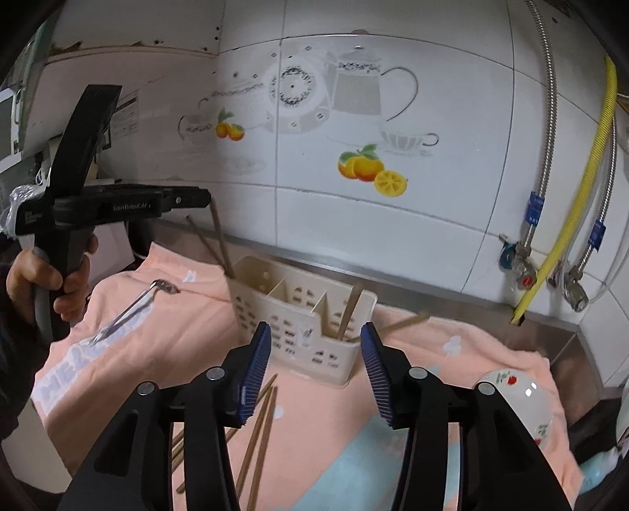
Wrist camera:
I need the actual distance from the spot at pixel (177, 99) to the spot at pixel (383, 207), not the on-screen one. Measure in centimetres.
Roughly 44.3 cm.

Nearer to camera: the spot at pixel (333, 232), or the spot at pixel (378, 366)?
The spot at pixel (378, 366).

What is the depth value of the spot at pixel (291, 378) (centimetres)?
Roughly 33.3 cm.

